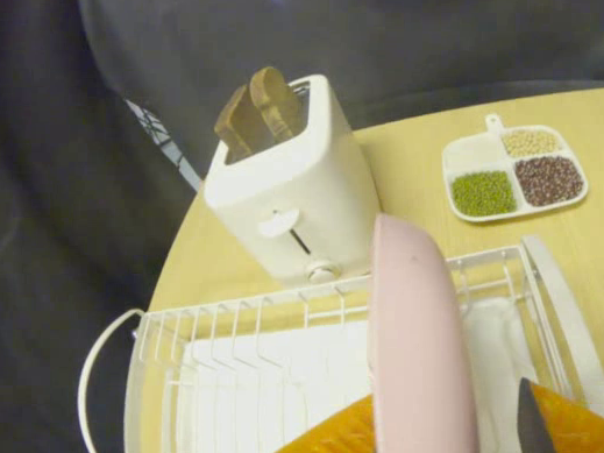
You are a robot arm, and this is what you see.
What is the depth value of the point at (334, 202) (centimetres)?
I'd say 30.6 centimetres.
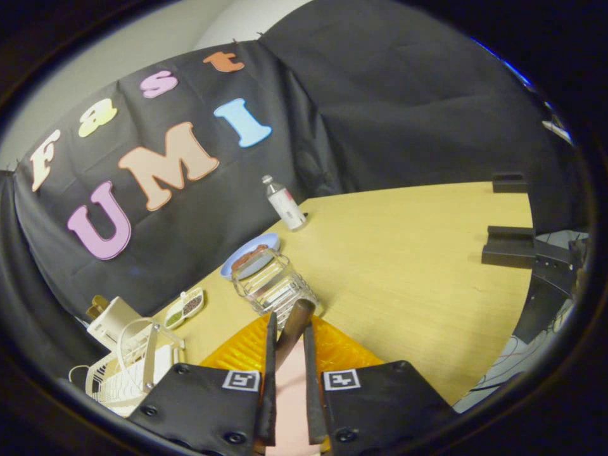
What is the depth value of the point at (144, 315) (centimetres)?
I'd say 64.0 centimetres.
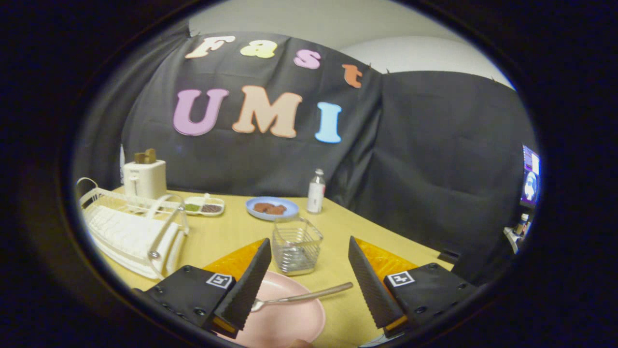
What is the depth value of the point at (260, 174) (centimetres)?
I'd say 86.5 centimetres.
